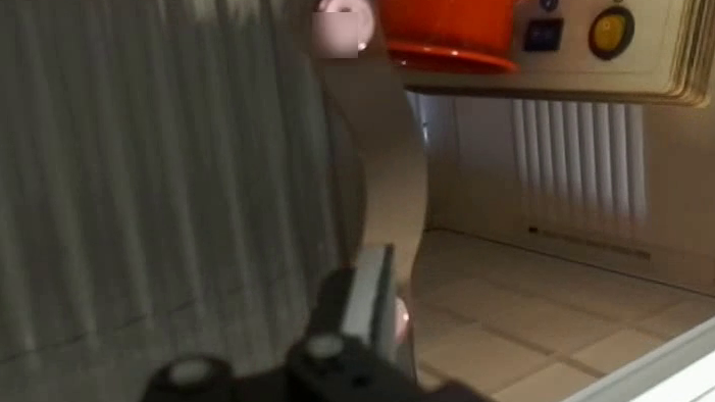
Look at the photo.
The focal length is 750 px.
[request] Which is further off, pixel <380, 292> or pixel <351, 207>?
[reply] pixel <351, 207>
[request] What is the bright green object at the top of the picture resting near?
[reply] The bright object at the top is orange-red rather than green, and it is next to a pale panel with a round yellow part on it.
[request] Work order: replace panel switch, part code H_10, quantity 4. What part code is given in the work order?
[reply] H_10
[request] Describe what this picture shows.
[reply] A tilted indoor view shows a grey ridged surface on the left, a curved brownish strip in the middle, a shiny orange-red object beside a pale panel with a round yellow part at the top, a tiled floor on the right, and dark blurry gripper parts at the bottom.
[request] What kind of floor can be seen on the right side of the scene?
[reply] The floor is covered in beige or tan tiles.
